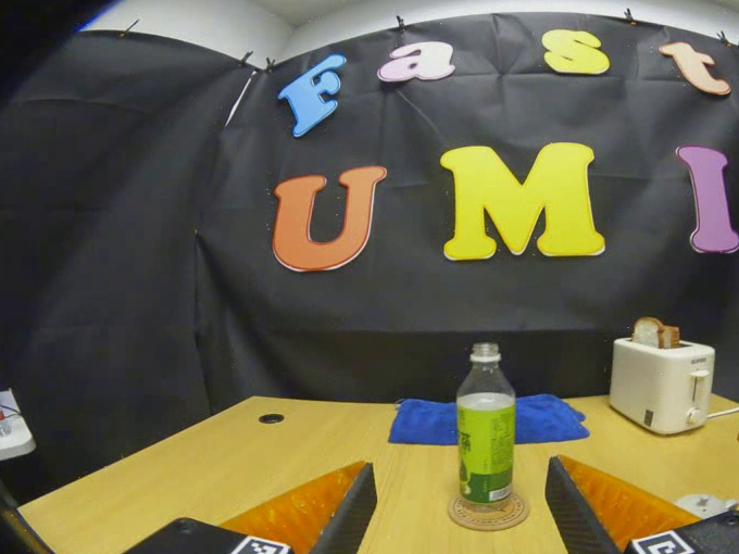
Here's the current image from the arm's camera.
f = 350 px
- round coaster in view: true
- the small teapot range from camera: small teapot not found
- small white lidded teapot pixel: no small white lidded teapot visible
